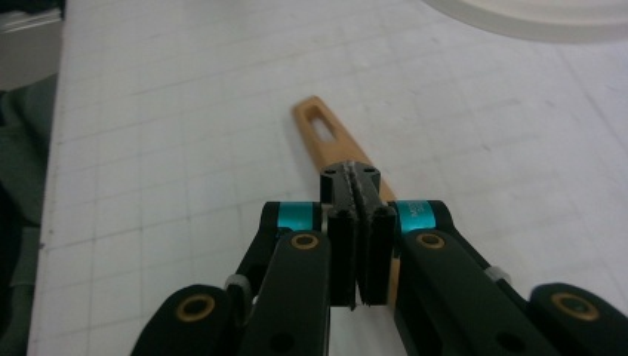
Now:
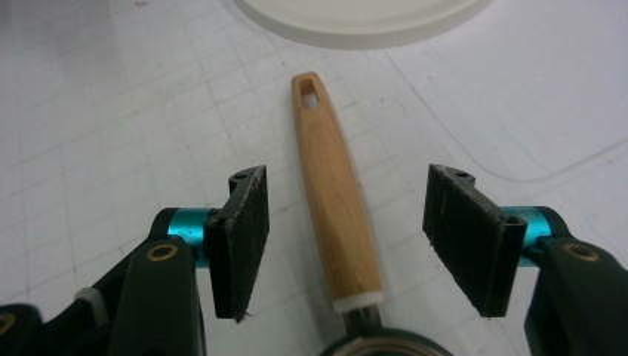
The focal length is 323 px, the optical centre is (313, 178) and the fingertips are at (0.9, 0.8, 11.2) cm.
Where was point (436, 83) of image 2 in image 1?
[618, 96]
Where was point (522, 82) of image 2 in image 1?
out of view
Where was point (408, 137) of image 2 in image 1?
[578, 153]
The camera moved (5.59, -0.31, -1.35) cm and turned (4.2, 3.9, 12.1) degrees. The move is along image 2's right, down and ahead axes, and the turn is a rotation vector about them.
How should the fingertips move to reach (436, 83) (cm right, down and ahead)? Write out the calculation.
In image 1: (618, 96)
Lens distortion: small
Corrected for the turn = (618, 96) rotated by (-4.2, -3.9, -12.1) degrees = (554, 70)
Disparity in x = 554 - 436 = 118 px
Pixels from centre = 554 - 313 = 241 px
Depth = (focal length * move right - pixels from centre * move ahead) / disparity = (323 * 5.59 - 241 * (-1.35)) / 118 = (1805.57 - (-325.35)) / 118 = 2130.92 / 118 = 18.1 cm
Right of the camera = (x - centre x) * depth / focal length = (436 - 313) * 18.1 / 323 = 6.9 cm
Down from the camera = (y - centre y) * depth / focal length = (83 - 178) * 18.1 / 323 = -5.3 cm
From the fingertips = (right, down, depth) - fingertips = (6.9, -5.3, 18.1) - (0.9, 0.8, 11.2) = (6.0, -6.1, 6.9) cm
Between the fingers? no
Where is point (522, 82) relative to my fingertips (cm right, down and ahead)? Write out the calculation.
In image 1: out of view, so can't triangulate
Depth by eye ~ 16.9 cm
Right of the camera ~ 11.1 cm
Down from the camera ~ -5.1 cm
From the fingertips = (right, down, depth) - fingertips = (11.1, -5.1, 16.9) - (0.9, 0.8, 11.2) = (10.2, -5.9, 5.7) cm
Between the fingers? no
